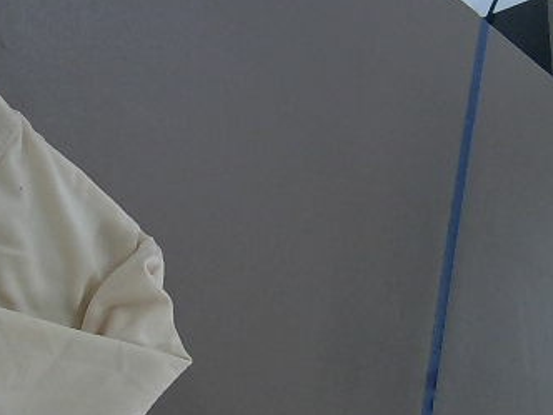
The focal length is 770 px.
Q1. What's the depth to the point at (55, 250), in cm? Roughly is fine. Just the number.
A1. 33

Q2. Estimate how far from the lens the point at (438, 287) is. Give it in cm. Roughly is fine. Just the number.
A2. 52

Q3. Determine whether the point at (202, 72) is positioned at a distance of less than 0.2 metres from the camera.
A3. no

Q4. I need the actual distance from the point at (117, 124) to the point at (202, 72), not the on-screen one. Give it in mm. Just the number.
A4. 62

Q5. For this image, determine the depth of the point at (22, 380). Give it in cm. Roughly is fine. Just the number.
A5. 30

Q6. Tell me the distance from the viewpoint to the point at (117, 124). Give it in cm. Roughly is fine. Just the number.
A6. 37

